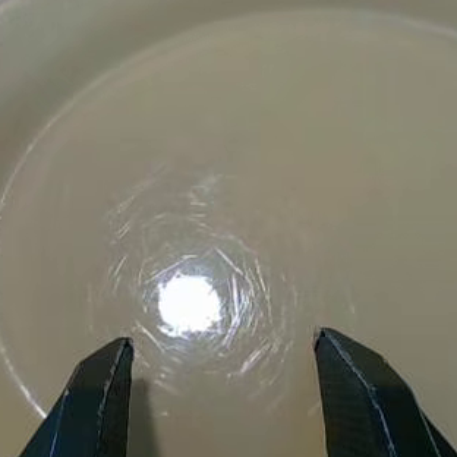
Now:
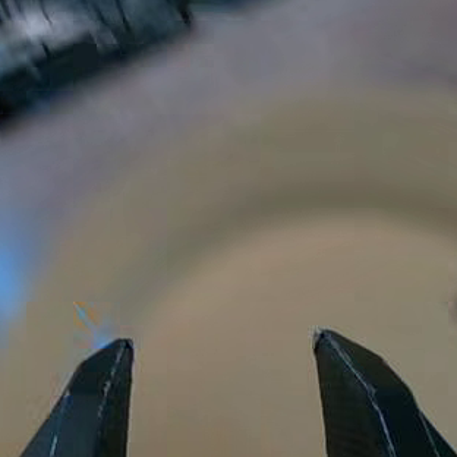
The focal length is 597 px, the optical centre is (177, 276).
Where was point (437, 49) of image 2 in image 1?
out of view
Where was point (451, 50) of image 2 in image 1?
out of view
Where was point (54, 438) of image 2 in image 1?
on the gripper
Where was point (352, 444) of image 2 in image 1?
on the gripper
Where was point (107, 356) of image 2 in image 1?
on the gripper
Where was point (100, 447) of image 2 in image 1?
on the gripper
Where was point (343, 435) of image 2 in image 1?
on the gripper
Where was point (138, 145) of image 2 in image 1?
out of view
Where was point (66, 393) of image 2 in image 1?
on the gripper
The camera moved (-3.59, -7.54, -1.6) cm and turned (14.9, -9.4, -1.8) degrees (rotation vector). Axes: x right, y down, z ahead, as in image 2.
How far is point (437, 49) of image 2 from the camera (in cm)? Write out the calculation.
Match in image 1: out of view, so can't triangulate
Estimated depth ≈ 43.0 cm
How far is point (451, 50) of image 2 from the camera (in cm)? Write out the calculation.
Match in image 1: out of view, so can't triangulate
Estimated depth ≈ 42.1 cm
